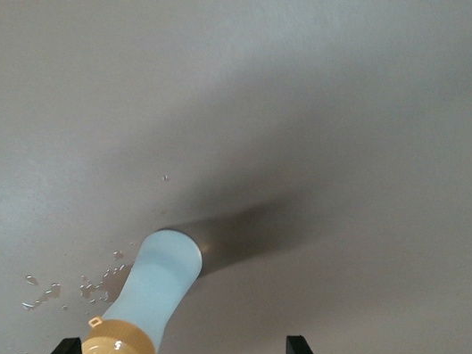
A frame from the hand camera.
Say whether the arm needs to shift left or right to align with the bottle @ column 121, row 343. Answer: Left.
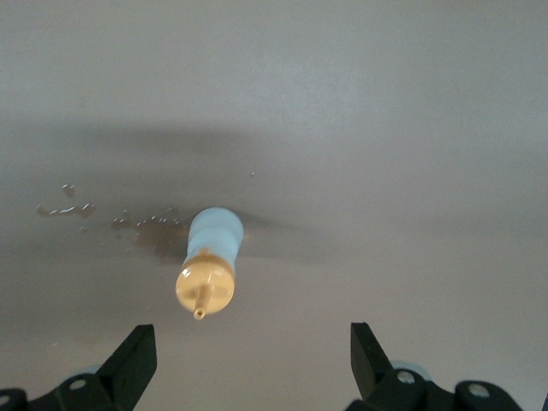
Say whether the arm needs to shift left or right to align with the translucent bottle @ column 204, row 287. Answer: Left.
